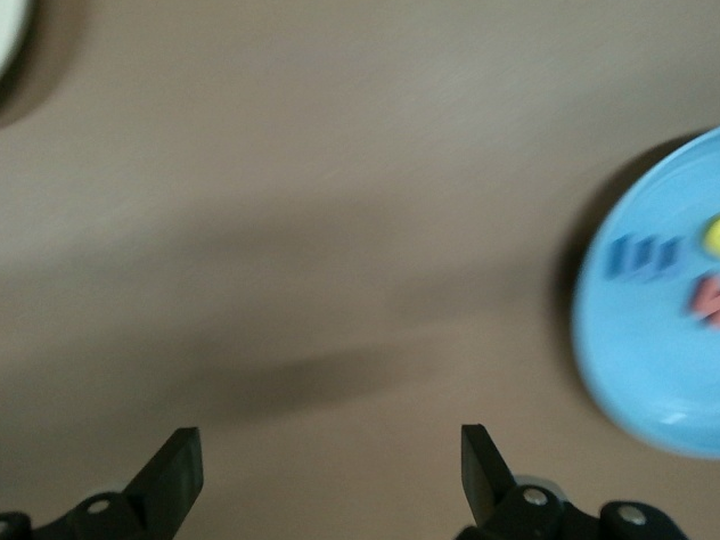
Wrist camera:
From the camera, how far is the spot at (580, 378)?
11.0 in
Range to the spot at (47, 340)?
10.8 in
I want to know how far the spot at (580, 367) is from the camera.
10.9 in
